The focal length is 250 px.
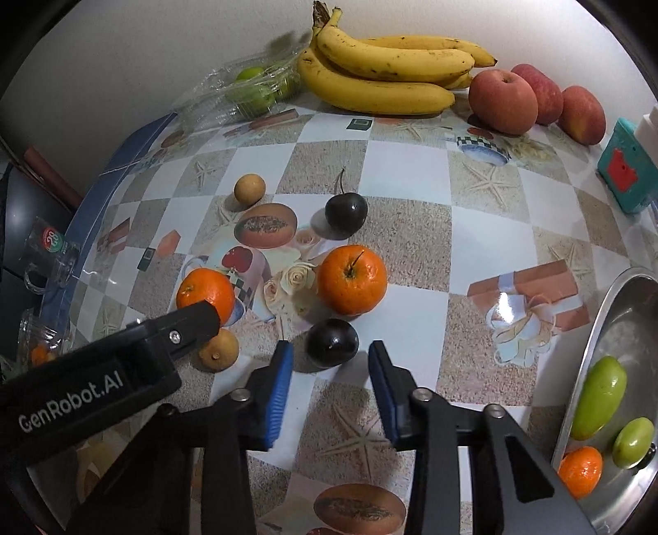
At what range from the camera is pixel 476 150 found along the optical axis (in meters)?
0.167

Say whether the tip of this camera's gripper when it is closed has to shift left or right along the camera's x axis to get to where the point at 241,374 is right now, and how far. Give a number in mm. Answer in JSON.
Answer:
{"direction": "left", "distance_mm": 55}

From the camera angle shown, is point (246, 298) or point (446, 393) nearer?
point (446, 393)

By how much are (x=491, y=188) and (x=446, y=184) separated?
38 millimetres

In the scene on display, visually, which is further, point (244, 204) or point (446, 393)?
point (244, 204)

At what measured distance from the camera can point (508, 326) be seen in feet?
0.394

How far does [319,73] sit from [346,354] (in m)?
0.263

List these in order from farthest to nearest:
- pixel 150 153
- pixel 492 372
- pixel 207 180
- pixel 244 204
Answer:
pixel 150 153 > pixel 207 180 > pixel 244 204 > pixel 492 372

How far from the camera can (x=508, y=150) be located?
0.162 meters

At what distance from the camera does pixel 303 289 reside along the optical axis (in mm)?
157

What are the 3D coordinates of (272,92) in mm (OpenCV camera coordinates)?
(-64, -216, 222)

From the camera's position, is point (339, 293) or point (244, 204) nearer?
point (339, 293)

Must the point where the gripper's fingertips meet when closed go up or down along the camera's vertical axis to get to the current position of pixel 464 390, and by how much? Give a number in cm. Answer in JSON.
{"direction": "down", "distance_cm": 2.3}

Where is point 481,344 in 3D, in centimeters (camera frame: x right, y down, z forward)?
(8.7, 3.5, 12.1)

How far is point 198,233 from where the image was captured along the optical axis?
19.6cm

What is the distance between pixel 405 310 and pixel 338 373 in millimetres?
52

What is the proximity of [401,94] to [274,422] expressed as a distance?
0.844ft

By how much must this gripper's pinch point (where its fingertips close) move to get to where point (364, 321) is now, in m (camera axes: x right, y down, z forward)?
(0.020, -0.015, 0.012)

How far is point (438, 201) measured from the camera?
0.156 meters

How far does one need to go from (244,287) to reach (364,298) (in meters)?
0.087

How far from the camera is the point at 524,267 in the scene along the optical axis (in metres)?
0.128

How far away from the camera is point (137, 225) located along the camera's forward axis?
229mm

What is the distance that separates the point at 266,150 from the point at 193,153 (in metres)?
0.116

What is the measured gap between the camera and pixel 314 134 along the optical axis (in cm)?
20.8

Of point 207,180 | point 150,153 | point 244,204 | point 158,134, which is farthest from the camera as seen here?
point 158,134

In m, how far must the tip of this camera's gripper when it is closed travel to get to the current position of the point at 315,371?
0.018

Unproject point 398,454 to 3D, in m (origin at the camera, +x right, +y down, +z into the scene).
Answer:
(0.038, 0.093, 0.110)
